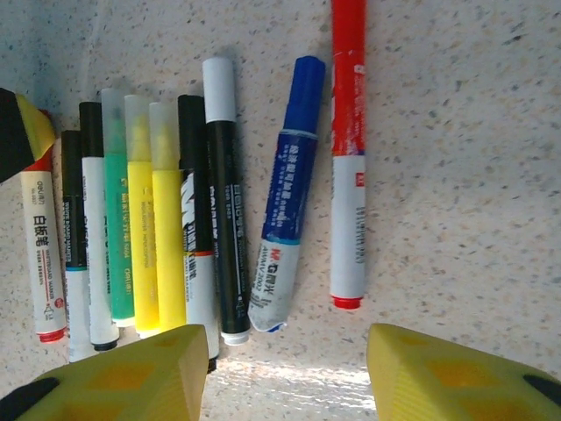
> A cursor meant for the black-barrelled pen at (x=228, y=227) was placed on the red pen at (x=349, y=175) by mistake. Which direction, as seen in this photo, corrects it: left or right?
left
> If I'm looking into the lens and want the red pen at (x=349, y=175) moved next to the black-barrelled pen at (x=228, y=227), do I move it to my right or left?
right
